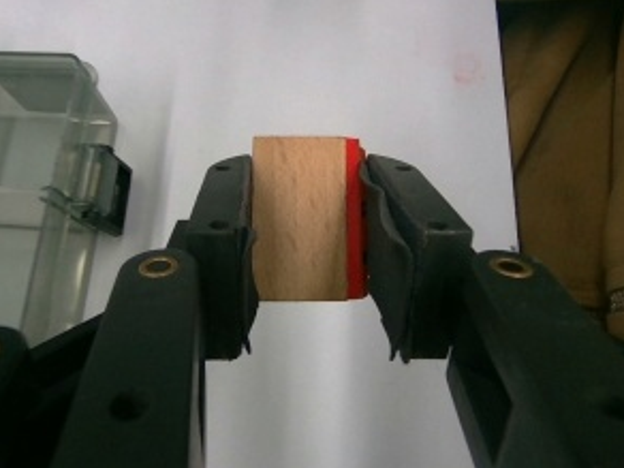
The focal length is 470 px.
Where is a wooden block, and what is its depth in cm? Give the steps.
Position in the image: (302, 219)
Edge pixels: (309, 137), (309, 300)
Size in pixels = 300 - 137 = 163 px
Actual size ≈ 3.1 cm
Depth = focal length · actual size / size in pixels = 470 · 3.1 / 163 = 8.9 cm
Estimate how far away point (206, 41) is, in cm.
20.4
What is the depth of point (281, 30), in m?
0.204
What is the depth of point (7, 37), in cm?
20.8
